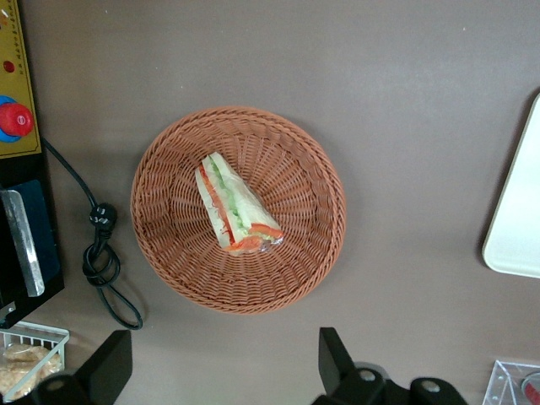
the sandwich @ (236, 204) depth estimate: 0.418m
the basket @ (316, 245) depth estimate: 0.463m
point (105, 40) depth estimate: 0.455m
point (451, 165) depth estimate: 0.453m
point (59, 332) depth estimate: 0.581m
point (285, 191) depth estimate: 0.466m
